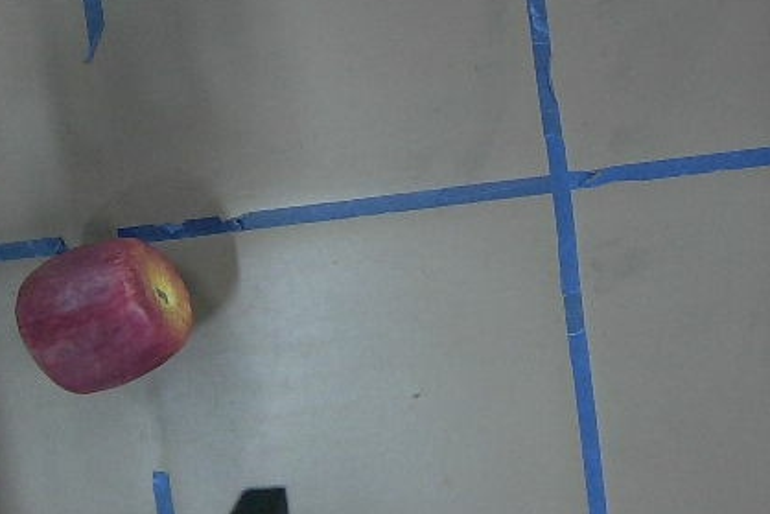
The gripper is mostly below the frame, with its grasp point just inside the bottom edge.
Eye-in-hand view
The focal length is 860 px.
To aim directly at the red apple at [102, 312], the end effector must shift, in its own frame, down.
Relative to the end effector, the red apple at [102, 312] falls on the left.
